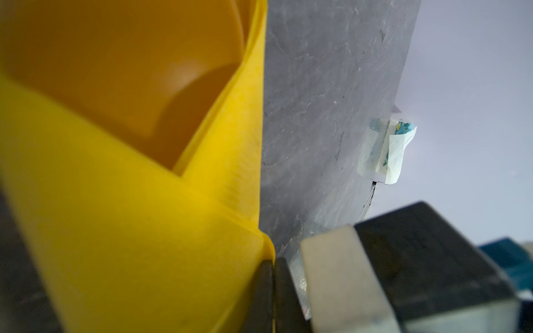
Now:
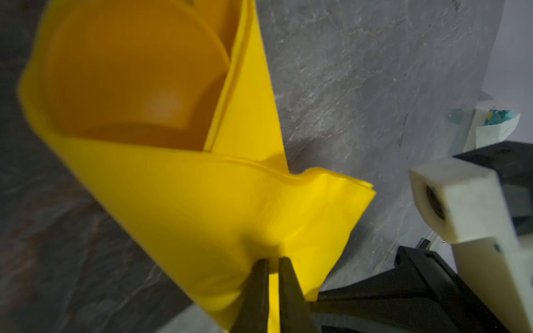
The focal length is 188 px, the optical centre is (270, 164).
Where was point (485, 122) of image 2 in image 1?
[395, 132]
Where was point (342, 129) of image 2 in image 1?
[287, 155]
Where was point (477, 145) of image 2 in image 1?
[389, 150]
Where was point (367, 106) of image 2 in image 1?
[311, 129]
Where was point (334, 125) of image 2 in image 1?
[279, 152]
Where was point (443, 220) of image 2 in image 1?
moved
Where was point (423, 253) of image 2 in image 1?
moved
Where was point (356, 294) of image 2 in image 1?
moved
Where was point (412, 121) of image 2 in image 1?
[347, 137]
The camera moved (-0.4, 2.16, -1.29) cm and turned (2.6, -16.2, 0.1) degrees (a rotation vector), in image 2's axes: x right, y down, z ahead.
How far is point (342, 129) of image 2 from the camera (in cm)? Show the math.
Same point in image 1: (287, 155)
Lens distortion: small
Without the rotation = (287, 155) rotated by (-2.6, 16.2, -0.1) degrees = (343, 163)
Parallax in y = 163 - 129 = 34 px
Pixels from centre = 163 - 164 = -1 px
Depth = (focal length * move down - pixels from centre * move ahead) / parallax = (188 * 2.16 - (-1) * (-1.29)) / 34 = (406.08 - 1.29) / 34 = 404.79 / 34 = 11.9 cm
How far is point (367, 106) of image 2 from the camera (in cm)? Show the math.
Same point in image 1: (311, 129)
Lens distortion: small
Without the rotation = (311, 129) rotated by (-2.6, 16.2, -0.1) degrees = (371, 134)
Parallax in y = 134 - 106 = 28 px
Pixels from centre = 134 - 164 = -30 px
Depth = (focal length * move down - pixels from centre * move ahead) / parallax = (188 * 2.16 - (-30) * (-1.29)) / 28 = (406.08 - 38.7) / 28 = 367.38 / 28 = 13.1 cm
